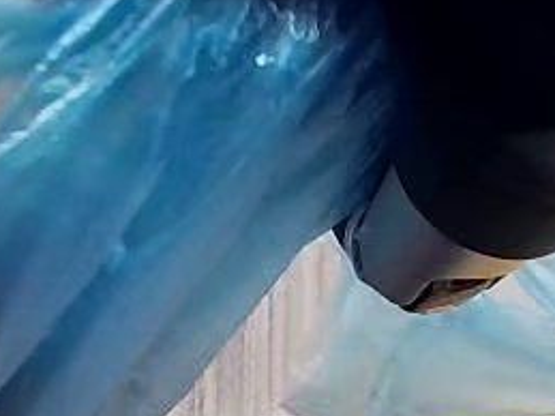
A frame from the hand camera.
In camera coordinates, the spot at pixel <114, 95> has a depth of 74 mm.
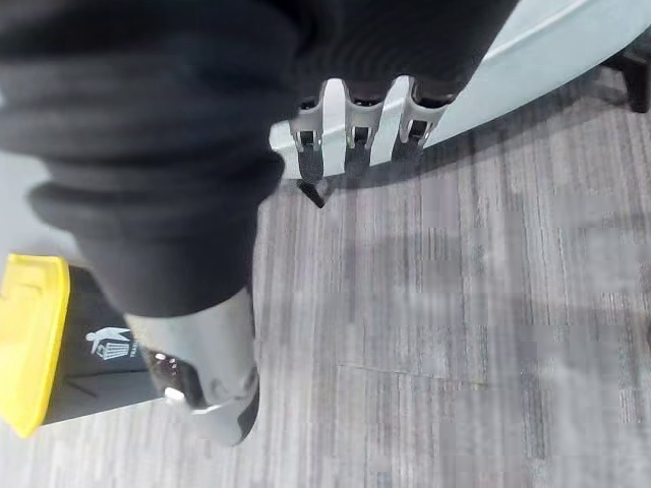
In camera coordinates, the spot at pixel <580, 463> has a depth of 432 mm.
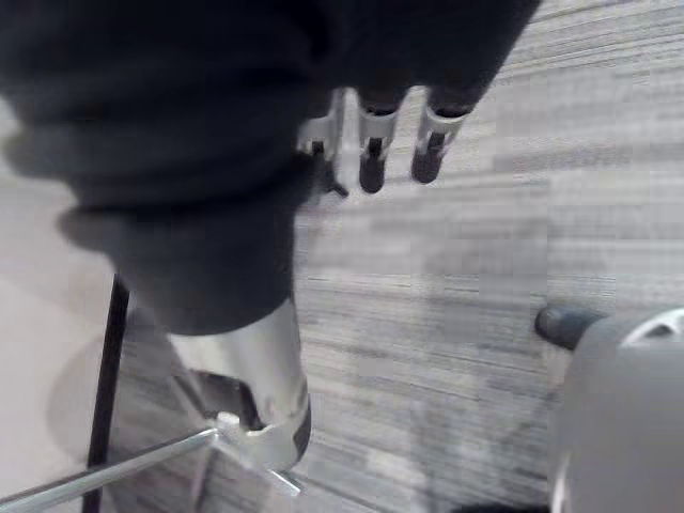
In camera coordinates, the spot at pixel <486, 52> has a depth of 56 mm.
